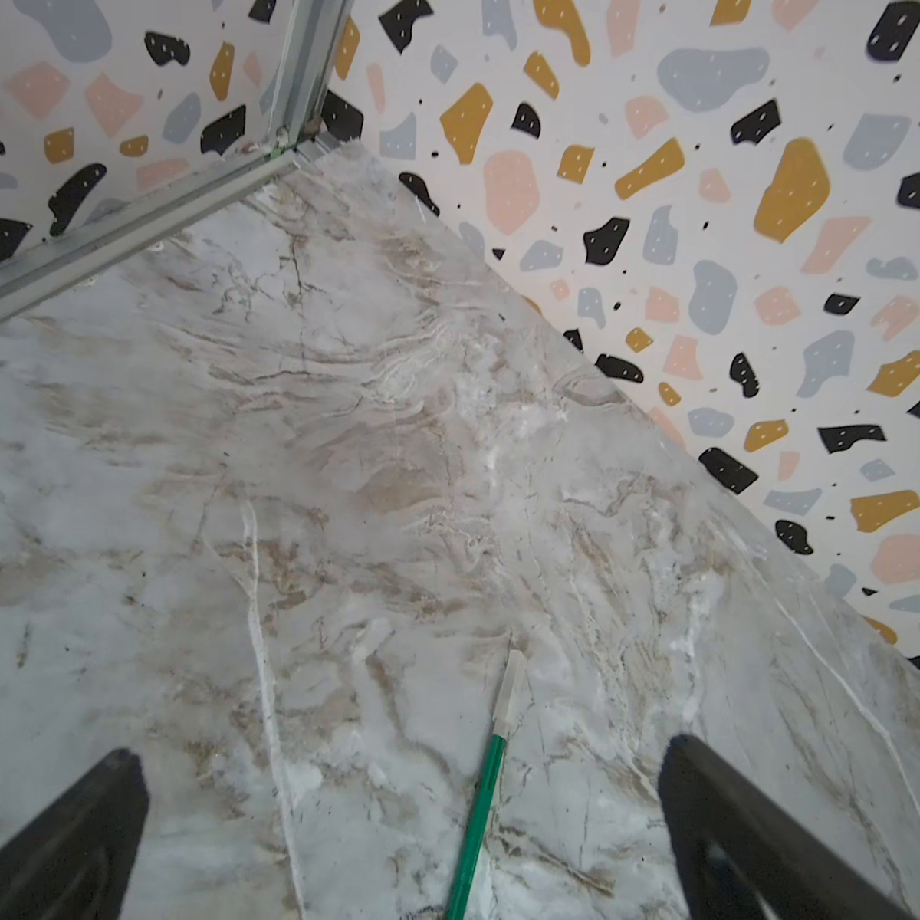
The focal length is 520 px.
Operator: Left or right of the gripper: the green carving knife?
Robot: right
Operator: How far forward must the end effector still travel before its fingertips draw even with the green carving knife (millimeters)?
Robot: 172 mm
